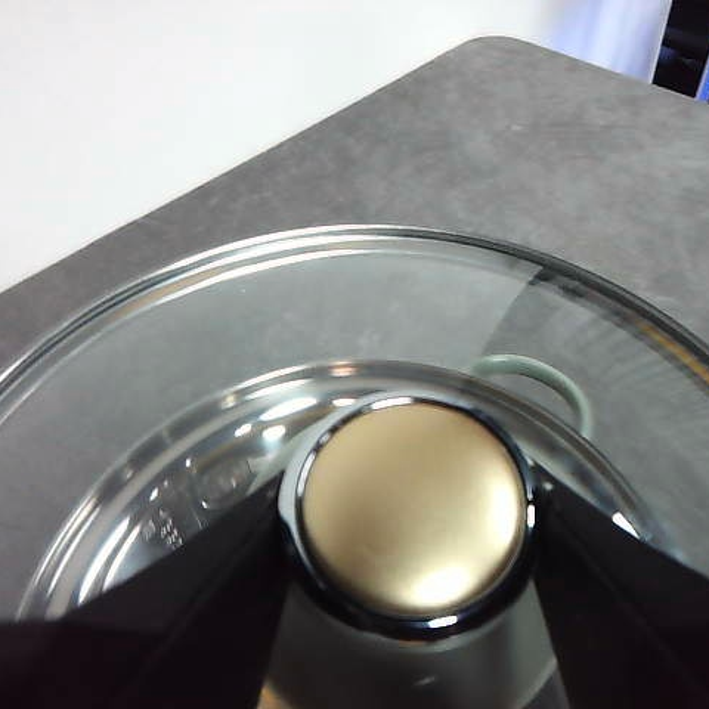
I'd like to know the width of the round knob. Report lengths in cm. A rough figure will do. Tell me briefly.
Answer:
Best guess: 4 centimetres.
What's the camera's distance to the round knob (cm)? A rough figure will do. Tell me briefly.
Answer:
Around 10 centimetres.
